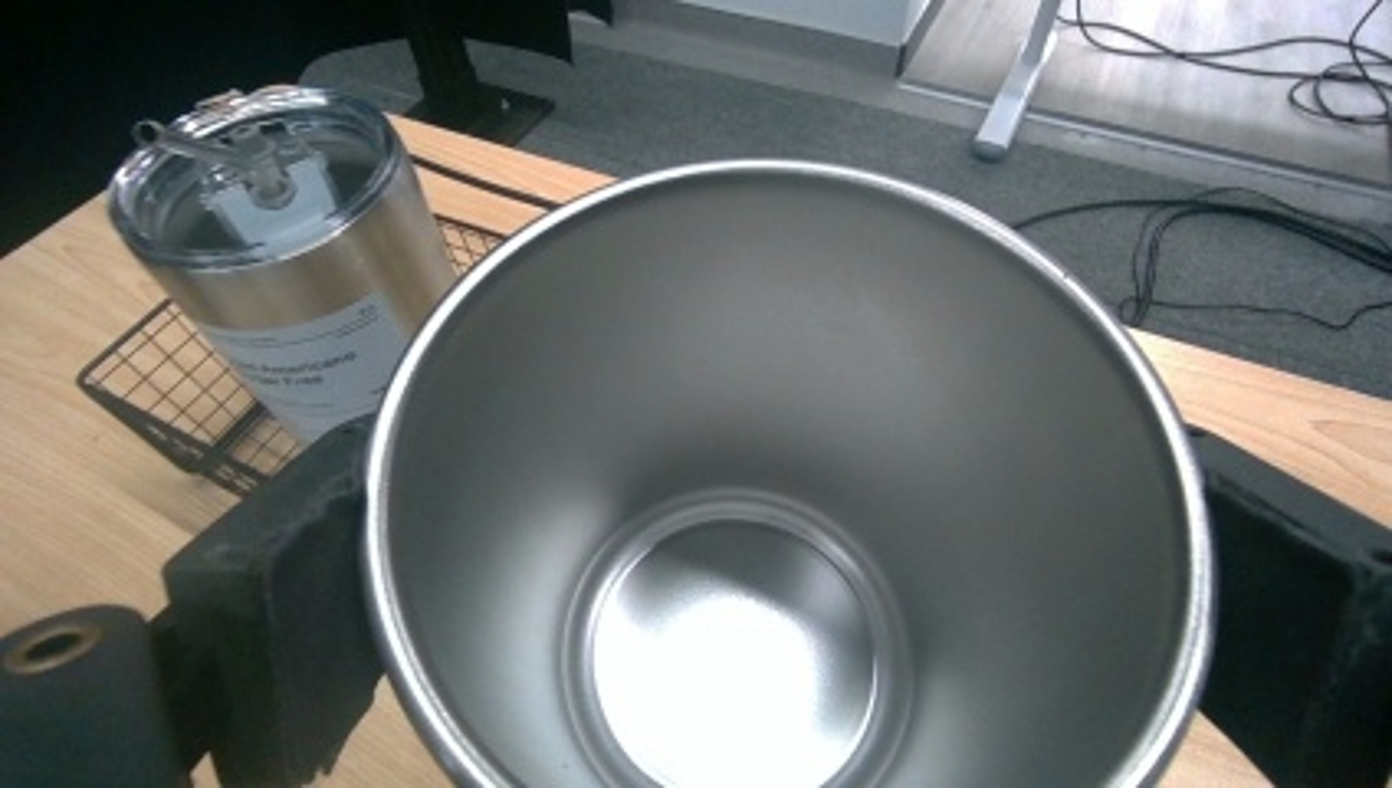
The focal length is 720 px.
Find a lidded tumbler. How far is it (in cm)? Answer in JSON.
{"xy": [287, 247], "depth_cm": 20.6}
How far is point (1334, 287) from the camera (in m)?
1.244
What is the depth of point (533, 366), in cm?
9.1
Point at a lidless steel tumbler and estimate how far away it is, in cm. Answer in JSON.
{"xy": [789, 494], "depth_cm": 11.8}
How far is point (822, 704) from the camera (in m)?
0.104
